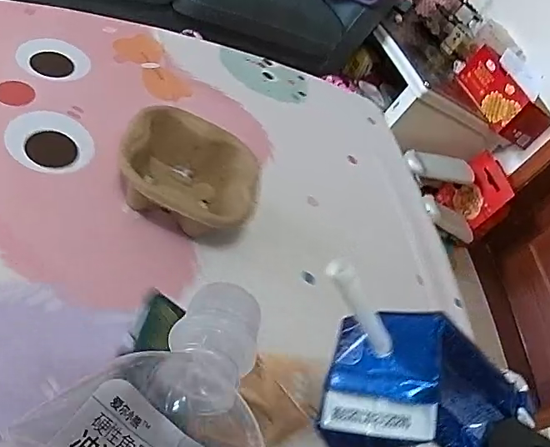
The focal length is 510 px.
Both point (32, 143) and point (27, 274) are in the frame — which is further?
point (32, 143)

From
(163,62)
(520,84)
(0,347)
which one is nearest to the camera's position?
(0,347)

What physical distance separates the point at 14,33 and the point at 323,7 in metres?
1.559

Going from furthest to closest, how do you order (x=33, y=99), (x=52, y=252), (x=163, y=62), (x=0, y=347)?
(x=163, y=62) → (x=33, y=99) → (x=52, y=252) → (x=0, y=347)

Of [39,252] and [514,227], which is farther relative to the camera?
[514,227]

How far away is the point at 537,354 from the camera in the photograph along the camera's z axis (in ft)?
6.765

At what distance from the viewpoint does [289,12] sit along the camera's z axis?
1.713m

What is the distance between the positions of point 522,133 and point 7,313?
2130mm

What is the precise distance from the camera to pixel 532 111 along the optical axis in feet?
6.099

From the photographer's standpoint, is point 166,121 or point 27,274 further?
point 166,121

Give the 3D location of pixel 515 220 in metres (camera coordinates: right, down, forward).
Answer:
(1.162, -0.066, 2.277)

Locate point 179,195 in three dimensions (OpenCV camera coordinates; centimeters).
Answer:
(-6.3, -1.9, 34.0)

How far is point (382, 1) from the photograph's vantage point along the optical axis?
5.793 feet

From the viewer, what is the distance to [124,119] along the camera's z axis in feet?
1.391

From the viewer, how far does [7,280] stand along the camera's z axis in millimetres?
280

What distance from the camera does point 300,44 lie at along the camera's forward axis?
180.9 cm

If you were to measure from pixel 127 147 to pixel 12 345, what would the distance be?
157 millimetres

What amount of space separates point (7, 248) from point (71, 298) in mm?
54

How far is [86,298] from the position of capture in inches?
11.90

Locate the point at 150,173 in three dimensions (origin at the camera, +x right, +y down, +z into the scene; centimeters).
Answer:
(-9.4, -4.0, 38.8)

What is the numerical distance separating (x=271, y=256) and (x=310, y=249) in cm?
4.7

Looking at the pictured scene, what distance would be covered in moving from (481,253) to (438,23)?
1.092m

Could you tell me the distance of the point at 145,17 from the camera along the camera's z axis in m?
1.559
